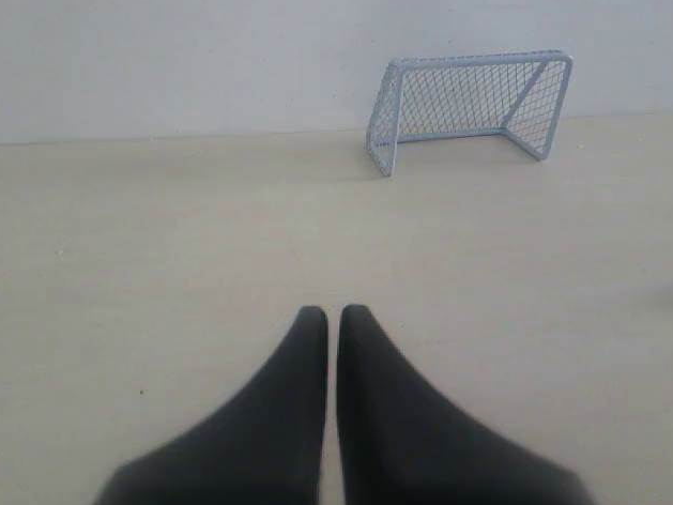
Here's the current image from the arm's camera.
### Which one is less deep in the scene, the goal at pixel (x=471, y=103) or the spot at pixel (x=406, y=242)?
The spot at pixel (x=406, y=242)

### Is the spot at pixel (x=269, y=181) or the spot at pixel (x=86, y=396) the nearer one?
The spot at pixel (x=86, y=396)

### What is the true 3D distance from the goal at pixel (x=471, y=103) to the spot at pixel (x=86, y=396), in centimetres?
54.8 centimeters

